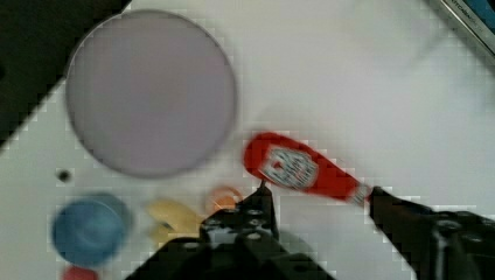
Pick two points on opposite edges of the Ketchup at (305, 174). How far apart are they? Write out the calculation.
Real size ≈ 6.2 cm
Opposite edges: (300, 190), (314, 149)
Apparent size = √((314 − 300)² + (190 − 149)²) = 43 px
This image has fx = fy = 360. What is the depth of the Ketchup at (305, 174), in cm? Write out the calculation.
Depth = focal length × real size ÷ apparent size = 360 × 6.2 ÷ 43 = 51.9 cm
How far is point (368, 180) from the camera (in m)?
0.534
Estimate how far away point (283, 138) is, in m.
0.525
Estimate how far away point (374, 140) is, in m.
0.538
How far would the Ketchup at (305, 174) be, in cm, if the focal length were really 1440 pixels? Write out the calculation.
Depth = focal length × real size ÷ apparent size = 1440 × 6.2 ÷ 43 = 207.6 cm
